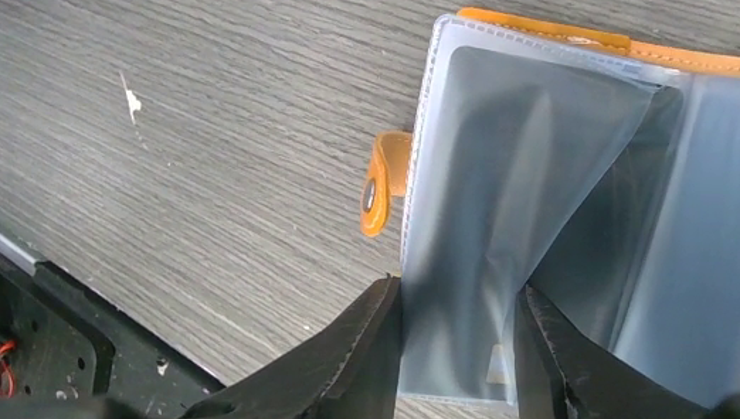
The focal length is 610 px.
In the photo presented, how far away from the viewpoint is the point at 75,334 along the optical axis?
319 mm

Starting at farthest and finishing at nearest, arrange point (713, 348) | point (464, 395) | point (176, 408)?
point (176, 408) > point (464, 395) > point (713, 348)

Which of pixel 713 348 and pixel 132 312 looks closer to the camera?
pixel 713 348

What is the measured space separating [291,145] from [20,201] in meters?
0.19

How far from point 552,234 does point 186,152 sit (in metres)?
0.18

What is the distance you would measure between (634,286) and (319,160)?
128 mm

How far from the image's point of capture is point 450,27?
13.5 cm

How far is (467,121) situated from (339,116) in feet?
0.30

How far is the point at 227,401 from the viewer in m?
0.08

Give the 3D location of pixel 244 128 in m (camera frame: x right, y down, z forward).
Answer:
(-0.047, -0.032, 0.250)

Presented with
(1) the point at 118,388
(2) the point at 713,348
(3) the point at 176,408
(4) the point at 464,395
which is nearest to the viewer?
(2) the point at 713,348

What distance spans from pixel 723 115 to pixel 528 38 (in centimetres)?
4.7

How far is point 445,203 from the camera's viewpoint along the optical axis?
0.14 meters

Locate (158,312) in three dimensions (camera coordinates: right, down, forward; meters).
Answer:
(-0.096, 0.048, 0.298)

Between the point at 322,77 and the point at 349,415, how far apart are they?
16.1cm

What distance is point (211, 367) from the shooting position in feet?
0.92

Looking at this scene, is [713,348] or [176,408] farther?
[176,408]

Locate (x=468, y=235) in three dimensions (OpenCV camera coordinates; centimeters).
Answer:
(2.4, 0.6, 14.4)

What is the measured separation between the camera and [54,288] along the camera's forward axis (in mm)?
340

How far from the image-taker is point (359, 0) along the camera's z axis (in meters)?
0.21

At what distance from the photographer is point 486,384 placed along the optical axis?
0.517ft

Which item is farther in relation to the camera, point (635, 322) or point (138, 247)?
point (138, 247)

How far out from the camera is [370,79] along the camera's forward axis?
21.3 centimetres
